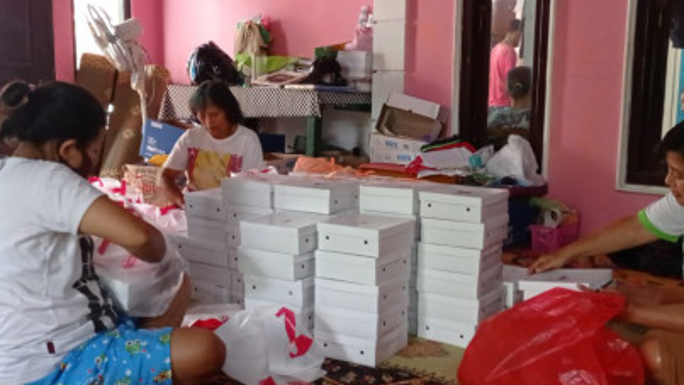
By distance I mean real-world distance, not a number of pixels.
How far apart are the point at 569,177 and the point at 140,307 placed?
2.66 m

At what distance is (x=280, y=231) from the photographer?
7.87 ft

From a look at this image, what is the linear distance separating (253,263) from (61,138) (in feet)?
2.65

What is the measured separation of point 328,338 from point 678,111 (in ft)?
7.99

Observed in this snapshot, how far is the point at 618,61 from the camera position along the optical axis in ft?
12.7

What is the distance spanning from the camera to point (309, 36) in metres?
5.38

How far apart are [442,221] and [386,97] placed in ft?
7.67

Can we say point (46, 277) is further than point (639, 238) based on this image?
No

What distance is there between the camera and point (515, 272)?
2.64 meters

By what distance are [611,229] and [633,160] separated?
1.62 metres

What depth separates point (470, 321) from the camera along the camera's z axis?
2.47 m

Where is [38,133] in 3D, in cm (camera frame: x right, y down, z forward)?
(-73, -14, 186)

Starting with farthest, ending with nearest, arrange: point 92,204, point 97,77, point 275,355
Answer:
point 97,77, point 275,355, point 92,204

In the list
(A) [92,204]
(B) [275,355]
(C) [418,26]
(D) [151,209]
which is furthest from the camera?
(C) [418,26]

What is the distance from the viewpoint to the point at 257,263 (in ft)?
8.11

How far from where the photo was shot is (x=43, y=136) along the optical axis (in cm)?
186

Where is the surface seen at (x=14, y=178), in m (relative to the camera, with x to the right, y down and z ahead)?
(-0.78, -0.03, 1.84)

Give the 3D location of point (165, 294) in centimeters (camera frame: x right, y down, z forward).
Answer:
(-55, 32, 238)

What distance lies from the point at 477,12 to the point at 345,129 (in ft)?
4.33

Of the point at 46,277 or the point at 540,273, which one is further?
the point at 540,273

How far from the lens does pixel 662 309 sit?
2038 mm

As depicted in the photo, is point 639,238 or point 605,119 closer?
point 639,238

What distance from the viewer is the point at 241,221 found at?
2.50 m
